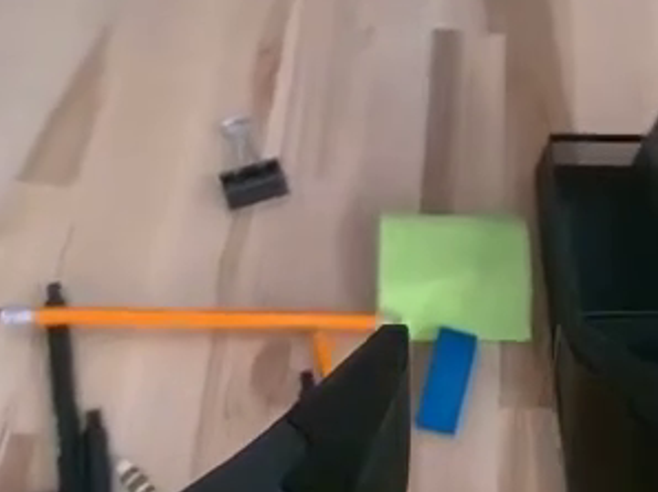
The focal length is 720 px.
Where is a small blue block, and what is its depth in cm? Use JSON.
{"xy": [451, 356], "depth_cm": 34.2}
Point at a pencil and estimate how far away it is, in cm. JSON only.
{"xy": [45, 316], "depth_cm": 32.8}
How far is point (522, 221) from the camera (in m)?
0.370
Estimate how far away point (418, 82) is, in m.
0.423
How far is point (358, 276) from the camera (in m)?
0.365
